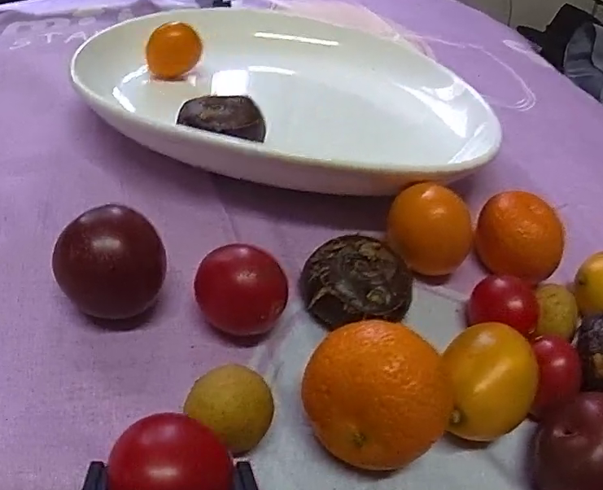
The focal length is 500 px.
Input: Could you tell me how far apart the white dish at (377, 143) and the red tomato at (170, 474) really are in centimeters? Return JSON.
Output: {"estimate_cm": 23.4}
Input: Quick one: depth of the white dish at (377, 143) in centimeters? Return JSON.
Output: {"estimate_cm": 28.9}
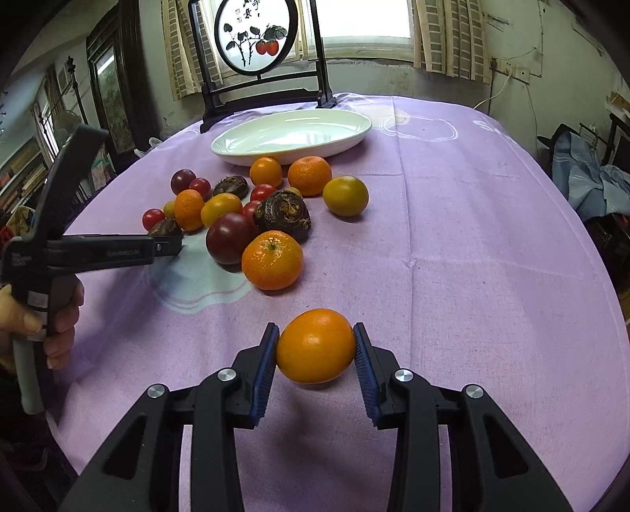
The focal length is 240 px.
Input: Could you tell me how far apart the small orange fruit at (315, 347) and the spot at (456, 341) really are in centimeters? Return JSON.
Output: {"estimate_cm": 9.2}
Input: Quick one: depth of the spot at (499, 177) in centimeters? Return JSON.
Output: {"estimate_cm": 24.4}
